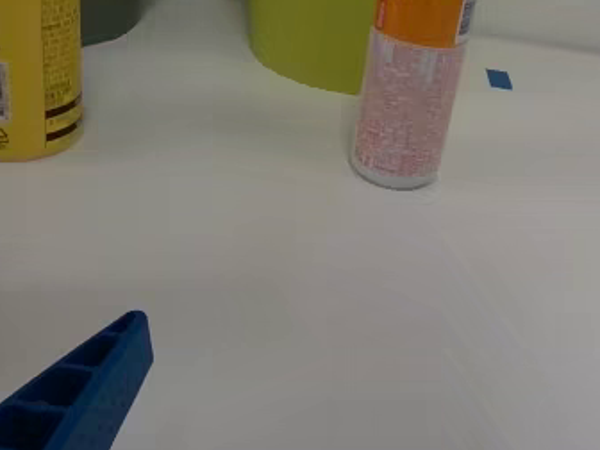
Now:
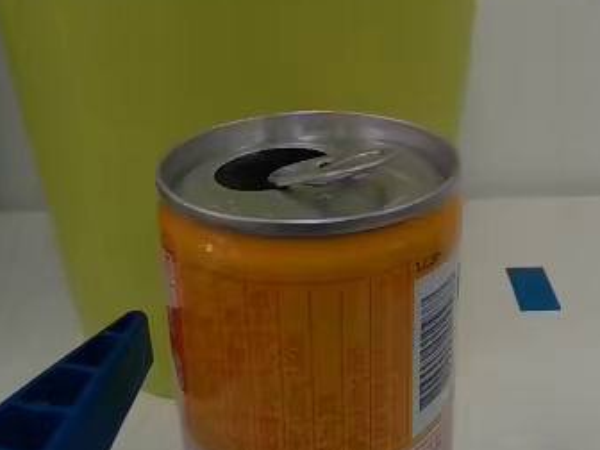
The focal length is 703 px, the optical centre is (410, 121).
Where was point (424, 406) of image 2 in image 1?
[459, 34]
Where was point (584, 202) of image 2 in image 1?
[541, 49]
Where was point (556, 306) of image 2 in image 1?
[511, 88]
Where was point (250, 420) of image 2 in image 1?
[407, 23]
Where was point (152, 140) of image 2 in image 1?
out of view
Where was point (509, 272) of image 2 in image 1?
[488, 71]
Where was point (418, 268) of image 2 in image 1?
out of view
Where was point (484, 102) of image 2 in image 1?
out of view
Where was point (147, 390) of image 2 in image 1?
[296, 79]
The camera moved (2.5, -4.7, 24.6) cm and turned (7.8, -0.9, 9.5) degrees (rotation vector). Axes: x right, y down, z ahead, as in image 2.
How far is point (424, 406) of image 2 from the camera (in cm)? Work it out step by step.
Same point in image 1: (459, 34)
Lens distortion: small
Without the rotation = (459, 34) rotated by (-7.8, 0.9, -9.5) degrees = (463, 122)
Shift in y = 122 - 406 = -284 px
Pixels from centre = 122 - 121 = 1 px
Depth = (focal length · move down - pixels from centre · move ahead) / shift = (703 · (-4.7) - 1 · 24.6) / (-284) = (-3304.1 - 24.6) / (-284) = -3328.7 / (-284) = 11.7 cm
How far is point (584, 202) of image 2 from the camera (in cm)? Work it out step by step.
Same point in image 1: (541, 49)
Lens distortion: small
Without the rotation = (541, 49) rotated by (-7.8, 0.9, -9.5) degrees = (546, 123)
Shift in y = 123 - 202 = -79 px
Pixels from centre = 123 - 121 = 2 px
Depth = (focal length · move down - pixels from centre · move ahead) / shift = (703 · (-4.7) - 2 · 24.6) / (-79) = (-3304.1 - 49.2) / (-79) = -3353.3 / (-79) = 42.4 cm
